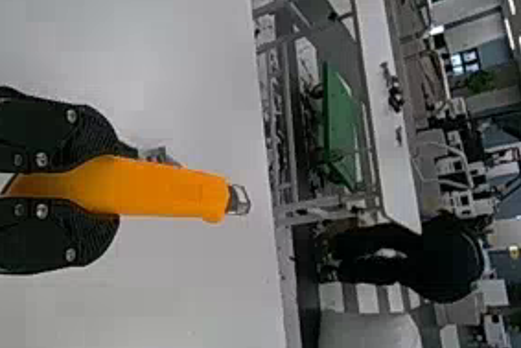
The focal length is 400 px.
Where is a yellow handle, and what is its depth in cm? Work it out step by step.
Pixel: (120, 186)
Endpoints: (115, 212), (120, 157)
Span in the image = sqrt((120 - 115)**2 + (212 - 157)**2) = 55 px
Real span ~ 2.9 cm
Distance = focal length * real span / span in the image = 400 * 2.9 / 55 = 21.1 cm
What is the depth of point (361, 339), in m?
2.179
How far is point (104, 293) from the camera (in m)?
0.319
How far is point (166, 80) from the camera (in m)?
0.437
